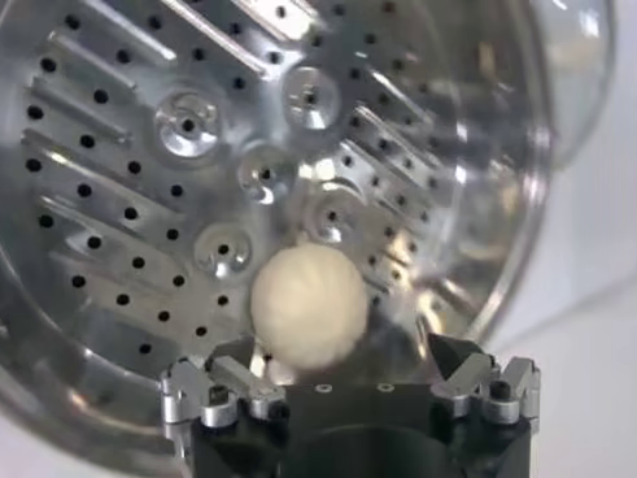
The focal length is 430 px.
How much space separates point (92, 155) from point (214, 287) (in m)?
0.099

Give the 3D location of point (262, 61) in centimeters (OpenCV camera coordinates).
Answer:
(-3.1, -9.8, 23.9)

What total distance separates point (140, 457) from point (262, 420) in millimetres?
88

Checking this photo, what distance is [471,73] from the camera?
10.32 inches

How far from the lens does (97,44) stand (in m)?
0.208

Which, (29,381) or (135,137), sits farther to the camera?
(135,137)

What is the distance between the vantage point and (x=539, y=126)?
9.22 inches

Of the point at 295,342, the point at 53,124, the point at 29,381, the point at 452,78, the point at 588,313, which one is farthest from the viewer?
the point at 588,313

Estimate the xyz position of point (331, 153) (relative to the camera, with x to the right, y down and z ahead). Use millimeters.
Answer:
(8, -53, 267)

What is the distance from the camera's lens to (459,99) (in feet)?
0.914

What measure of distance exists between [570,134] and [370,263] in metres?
0.401

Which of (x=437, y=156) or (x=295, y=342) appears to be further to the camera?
(x=437, y=156)

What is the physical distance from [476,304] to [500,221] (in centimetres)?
5.4

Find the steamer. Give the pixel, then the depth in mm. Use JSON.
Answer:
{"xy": [64, 169], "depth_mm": 218}

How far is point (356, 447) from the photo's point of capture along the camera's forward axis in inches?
5.10

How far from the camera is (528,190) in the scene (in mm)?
250

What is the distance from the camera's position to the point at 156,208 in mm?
239

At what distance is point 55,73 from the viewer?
0.204 meters
